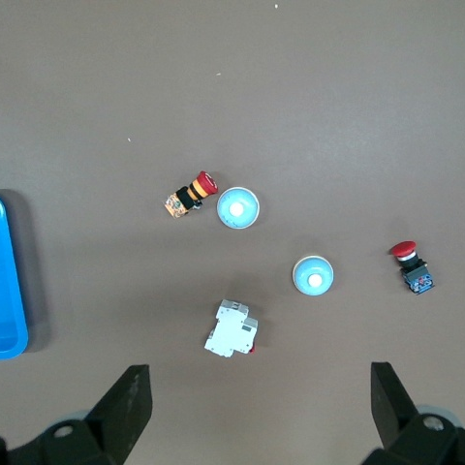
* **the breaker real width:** 6.2 centimeters.
